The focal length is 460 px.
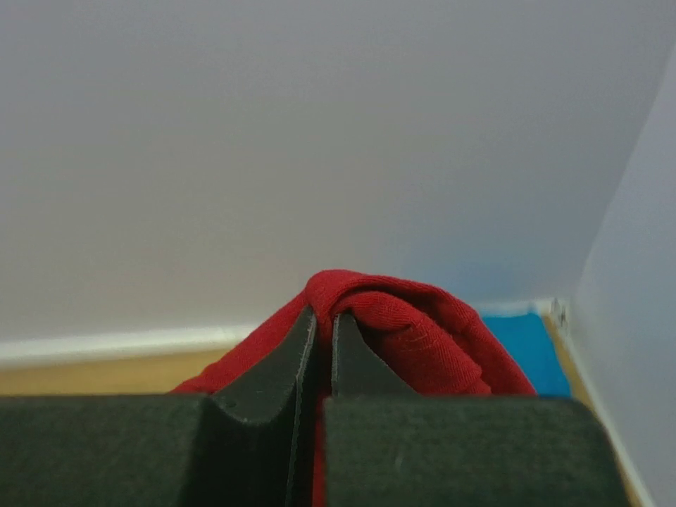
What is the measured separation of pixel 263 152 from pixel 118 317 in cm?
37.6

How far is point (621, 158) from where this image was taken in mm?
552

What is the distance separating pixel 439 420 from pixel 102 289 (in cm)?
73.3

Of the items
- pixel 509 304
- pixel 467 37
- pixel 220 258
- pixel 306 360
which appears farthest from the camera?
pixel 509 304

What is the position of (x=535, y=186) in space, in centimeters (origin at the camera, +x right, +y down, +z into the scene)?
(25.1, -8.6, 57.9)

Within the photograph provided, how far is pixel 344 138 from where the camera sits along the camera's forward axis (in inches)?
20.86

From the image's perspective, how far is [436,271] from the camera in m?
0.669

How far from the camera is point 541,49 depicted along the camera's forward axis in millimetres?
470

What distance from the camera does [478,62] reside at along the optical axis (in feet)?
1.565

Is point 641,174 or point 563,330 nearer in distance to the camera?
point 641,174

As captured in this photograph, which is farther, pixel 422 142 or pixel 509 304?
pixel 509 304

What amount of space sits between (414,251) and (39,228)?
1.631 ft

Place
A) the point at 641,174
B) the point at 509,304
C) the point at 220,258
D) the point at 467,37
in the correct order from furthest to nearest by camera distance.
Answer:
the point at 509,304
the point at 220,258
the point at 641,174
the point at 467,37

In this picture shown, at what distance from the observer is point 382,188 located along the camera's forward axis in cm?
57.6

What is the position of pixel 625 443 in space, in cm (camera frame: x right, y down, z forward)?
(38.4, 25.3, 60.1)

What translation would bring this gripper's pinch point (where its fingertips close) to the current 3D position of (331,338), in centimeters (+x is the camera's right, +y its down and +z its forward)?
(0.1, 0.1, -3.1)

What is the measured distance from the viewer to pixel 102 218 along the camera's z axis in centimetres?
59.2

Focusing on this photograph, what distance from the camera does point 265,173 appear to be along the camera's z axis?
21.99 inches

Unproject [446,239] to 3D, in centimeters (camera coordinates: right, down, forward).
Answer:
(14.9, -2.0, 63.1)

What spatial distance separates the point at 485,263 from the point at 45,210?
0.591 m

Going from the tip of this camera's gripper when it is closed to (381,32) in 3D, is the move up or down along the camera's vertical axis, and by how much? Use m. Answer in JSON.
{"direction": "up", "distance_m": 0.240}

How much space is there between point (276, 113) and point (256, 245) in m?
0.194

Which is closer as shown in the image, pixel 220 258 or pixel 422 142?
pixel 422 142

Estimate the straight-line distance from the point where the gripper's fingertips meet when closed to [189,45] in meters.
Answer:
0.408

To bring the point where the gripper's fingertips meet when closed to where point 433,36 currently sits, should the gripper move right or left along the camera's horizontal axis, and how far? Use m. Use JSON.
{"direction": "right", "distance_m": 0.099}

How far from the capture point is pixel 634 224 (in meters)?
0.554

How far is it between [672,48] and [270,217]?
483mm
